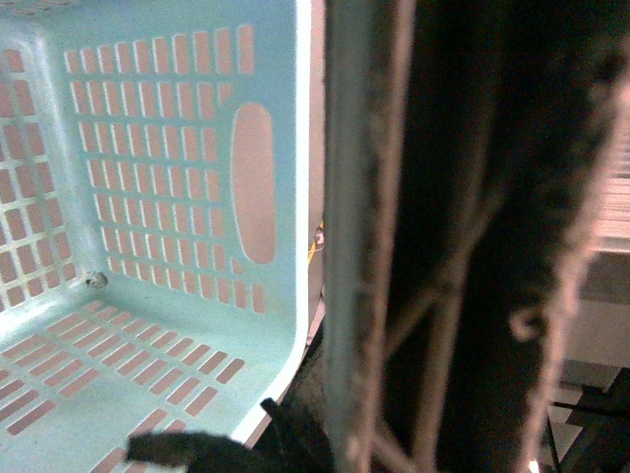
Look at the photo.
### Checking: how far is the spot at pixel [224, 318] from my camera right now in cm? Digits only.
28.9

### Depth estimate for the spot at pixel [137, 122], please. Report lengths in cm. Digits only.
26.0

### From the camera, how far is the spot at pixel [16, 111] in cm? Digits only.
24.8

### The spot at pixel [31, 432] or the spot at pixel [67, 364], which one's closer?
spot at pixel [31, 432]

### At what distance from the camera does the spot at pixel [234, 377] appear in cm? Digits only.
25.3

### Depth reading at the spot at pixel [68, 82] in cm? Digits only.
26.4

